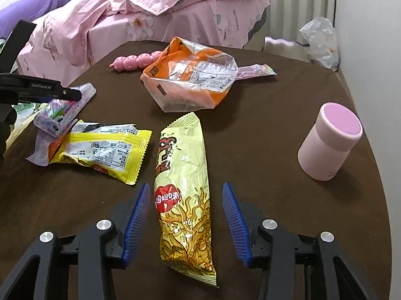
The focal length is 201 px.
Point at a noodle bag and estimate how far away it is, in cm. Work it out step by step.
Pixel: (184, 197)
Opposite edges: (155, 203), (209, 199)
Size in pixels = √((209 - 155)² + (203 - 199)²) = 54 px
Actual size ≈ 4.1 cm
Distance from the camera = focal length × actual size / size in pixels = 201 × 4.1 / 54 = 15.3 cm
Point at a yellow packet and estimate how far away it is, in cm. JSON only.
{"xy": [101, 151], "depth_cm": 19.9}
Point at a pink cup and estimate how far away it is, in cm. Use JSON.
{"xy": [328, 142], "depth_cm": 14.6}
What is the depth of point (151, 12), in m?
0.388
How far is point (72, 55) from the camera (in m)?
0.612
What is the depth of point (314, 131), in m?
0.164
